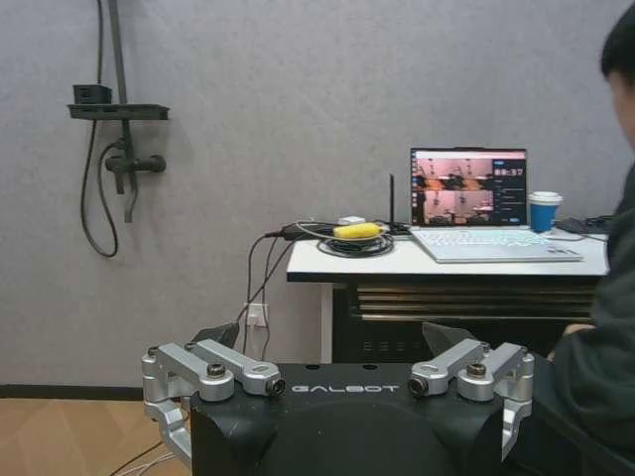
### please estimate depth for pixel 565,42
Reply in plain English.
The z-distance from the camera to pixel 565,42 is 1.164 meters.

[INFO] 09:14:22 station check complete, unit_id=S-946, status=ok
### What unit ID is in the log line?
The unit ID is S-946.

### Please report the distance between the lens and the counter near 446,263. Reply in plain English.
The depth of the counter near 446,263 is 0.875 meters.

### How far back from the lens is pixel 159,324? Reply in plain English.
Pixel 159,324 appears at a camera distance of 1.450 meters.

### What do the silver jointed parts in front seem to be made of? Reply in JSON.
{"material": "metal"}

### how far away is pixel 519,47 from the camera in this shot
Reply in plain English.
Pixel 519,47 lies at roughly 1.173 meters from the camera.

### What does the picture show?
It shows a room with a laptop on a table, a wall-mounted shower fixture, a partly visible person and a robot gripper in the foreground.

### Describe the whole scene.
A black device labelled GALBOT with silver jointed parts fills the bottom of the view, facing a white-topped table against a grey wall. On the table are an open laptop, a blue cup with a white lid, a yellow object and some black cables. A black shower fixture is mounted on the wall at left, and a person in dark clothing is partly visible at right.

